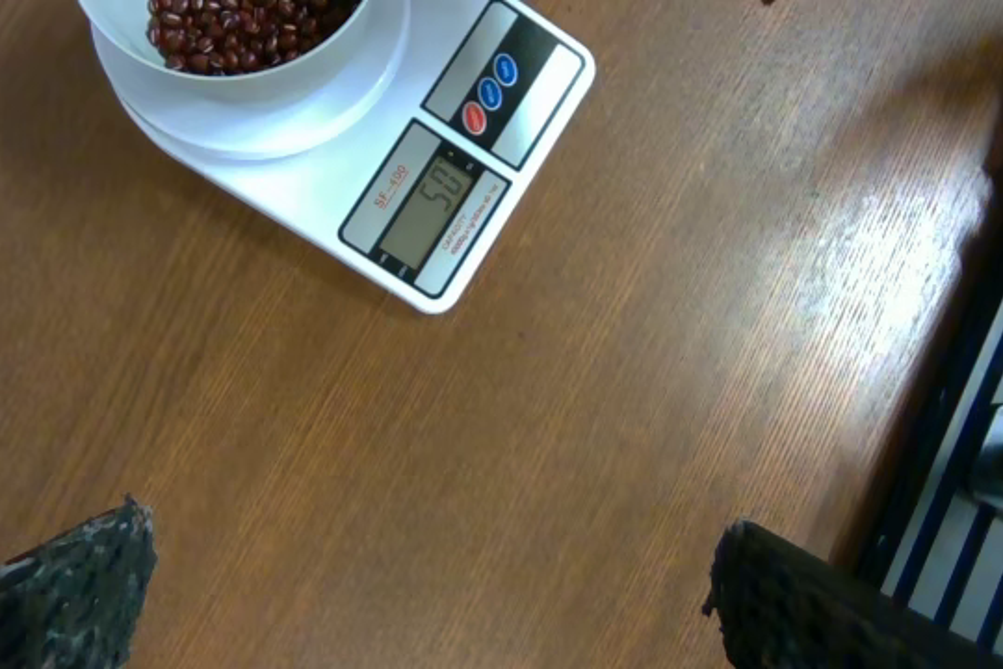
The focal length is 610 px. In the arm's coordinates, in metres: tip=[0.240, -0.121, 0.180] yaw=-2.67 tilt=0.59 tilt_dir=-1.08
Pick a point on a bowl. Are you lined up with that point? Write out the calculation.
Bowl: pixel (279, 84)
Spot straight below the gripper: (444, 461)
Offset right in the image ≈ -0.064 m
Offset up in the image ≈ 0.145 m
Image right, in the arm's axes = (cos(yaw), sin(yaw)) = (cos(-2.67), sin(-2.67)) = (-0.891, -0.454)
Image up, in the arm's axes = (-sin(yaw), cos(yaw)) = (0.454, -0.891)
Move = offset right × image right + offset up × image up = -0.064 × (-0.891, -0.454) + 0.145 × (0.454, -0.891) = (0.123, -0.100) m
Target = tip + move = (0.240, -0.121) + (0.123, -0.100) = (0.363, -0.221) m
Distance to move = √(0.123² + (-0.100)²) = 0.159 m
Lined up (within 0.02 m)? 0.159 ≥ 0.02, so no
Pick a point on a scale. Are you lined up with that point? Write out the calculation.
Scale: pixel (390, 166)
Spot straight below the gripper: (444, 461)
Offset right in the image ≈ -0.026 m
Offset up in the image ≈ 0.134 m
Image right, in the arm's axes = (cos(yaw), sin(yaw)) = (cos(-2.67), sin(-2.67)) = (-0.891, -0.454)
Image up, in the arm's axes = (-sin(yaw), cos(yaw)) = (0.454, -0.891)
Move = offset right × image right + offset up × image up = -0.026 × (-0.891, -0.454) + 0.134 × (0.454, -0.891) = (0.084, -0.108) m
Target = tip + move = (0.240, -0.121) + (0.084, -0.108) = (0.324, -0.229) m
Distance to move = √(0.084² + (-0.108)²) = 0.137 m
Lined up (within 0.02 m)? 0.137 ≥ 0.02, so no
